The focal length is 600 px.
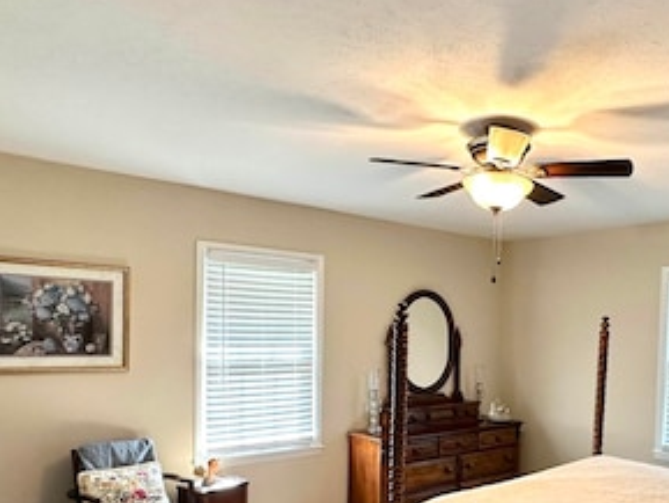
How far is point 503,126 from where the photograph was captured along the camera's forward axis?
2566 mm

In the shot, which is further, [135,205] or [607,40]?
[135,205]

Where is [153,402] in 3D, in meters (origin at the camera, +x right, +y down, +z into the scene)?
(-1.09, 0.98, 3.91)

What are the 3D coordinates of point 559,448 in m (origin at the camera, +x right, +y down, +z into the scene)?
(2.01, 1.76, 4.89)

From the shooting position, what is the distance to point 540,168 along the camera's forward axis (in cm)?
250

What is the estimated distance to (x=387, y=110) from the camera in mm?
2585

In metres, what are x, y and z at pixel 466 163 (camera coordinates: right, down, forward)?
(0.72, -0.44, 3.23)

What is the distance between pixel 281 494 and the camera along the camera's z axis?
167 inches

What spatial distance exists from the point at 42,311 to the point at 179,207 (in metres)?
1.00

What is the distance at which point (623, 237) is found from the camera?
4614 mm

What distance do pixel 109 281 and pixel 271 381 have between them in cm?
123

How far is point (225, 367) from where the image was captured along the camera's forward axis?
13.8 feet

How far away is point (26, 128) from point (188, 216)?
1.11 m

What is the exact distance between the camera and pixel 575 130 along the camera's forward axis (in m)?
2.64

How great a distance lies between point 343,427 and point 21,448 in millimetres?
2087

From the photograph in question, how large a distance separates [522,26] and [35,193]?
9.36ft

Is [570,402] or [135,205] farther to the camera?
[570,402]

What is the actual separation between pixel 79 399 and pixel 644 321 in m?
3.97

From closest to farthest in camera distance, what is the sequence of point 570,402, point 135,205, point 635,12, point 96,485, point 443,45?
point 635,12 → point 443,45 → point 96,485 → point 135,205 → point 570,402

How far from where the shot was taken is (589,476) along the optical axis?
2.84 m

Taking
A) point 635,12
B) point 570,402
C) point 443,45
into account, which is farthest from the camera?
point 570,402

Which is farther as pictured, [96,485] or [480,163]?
[96,485]

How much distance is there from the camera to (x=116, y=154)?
353 cm
